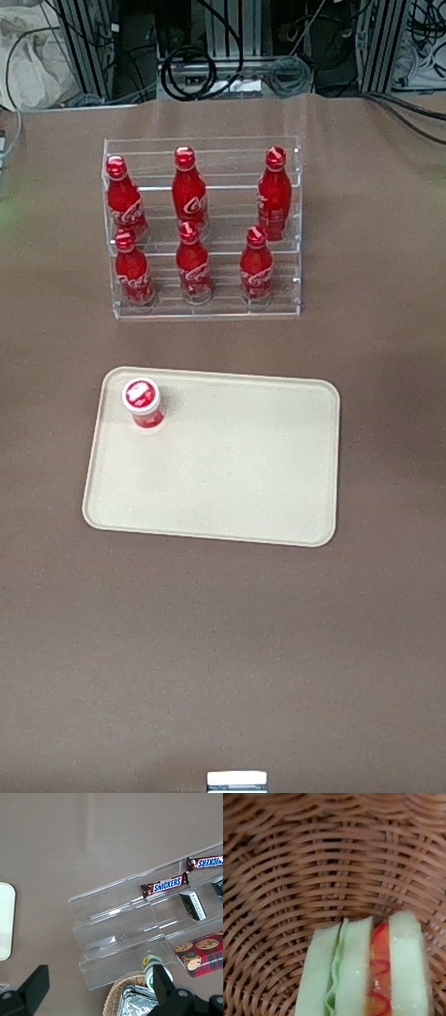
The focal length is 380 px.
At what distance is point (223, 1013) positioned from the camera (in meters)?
0.202

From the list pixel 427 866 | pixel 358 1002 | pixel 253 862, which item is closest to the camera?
pixel 358 1002

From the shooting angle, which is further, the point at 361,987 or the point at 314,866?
the point at 314,866

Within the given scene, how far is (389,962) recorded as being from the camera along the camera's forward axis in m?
0.140

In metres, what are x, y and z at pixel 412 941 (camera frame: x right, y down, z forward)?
(0.030, 0.014, 0.143)

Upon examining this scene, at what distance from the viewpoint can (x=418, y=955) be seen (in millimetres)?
141

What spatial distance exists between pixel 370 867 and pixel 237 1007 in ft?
0.322

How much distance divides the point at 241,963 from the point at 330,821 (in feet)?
0.265

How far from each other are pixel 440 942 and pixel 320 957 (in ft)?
0.177

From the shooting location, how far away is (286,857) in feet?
0.593

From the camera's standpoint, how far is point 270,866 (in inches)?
7.24

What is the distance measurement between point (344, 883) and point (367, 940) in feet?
0.115

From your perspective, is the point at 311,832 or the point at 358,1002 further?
the point at 311,832

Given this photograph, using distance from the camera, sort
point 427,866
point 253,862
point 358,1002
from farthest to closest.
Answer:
point 253,862, point 427,866, point 358,1002

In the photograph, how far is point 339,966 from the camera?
148 mm

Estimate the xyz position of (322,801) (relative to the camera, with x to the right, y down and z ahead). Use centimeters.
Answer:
(-0.4, -4.1, 16.4)

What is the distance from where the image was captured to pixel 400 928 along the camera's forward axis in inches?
5.78

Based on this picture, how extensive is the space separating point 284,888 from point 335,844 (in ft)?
0.102

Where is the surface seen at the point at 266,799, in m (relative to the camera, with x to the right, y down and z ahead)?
(-0.026, -0.041, 0.166)

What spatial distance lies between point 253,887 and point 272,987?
0.161 feet

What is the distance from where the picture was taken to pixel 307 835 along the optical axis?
0.176 metres

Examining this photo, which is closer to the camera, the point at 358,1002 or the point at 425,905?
the point at 358,1002

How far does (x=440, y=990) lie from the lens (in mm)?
167
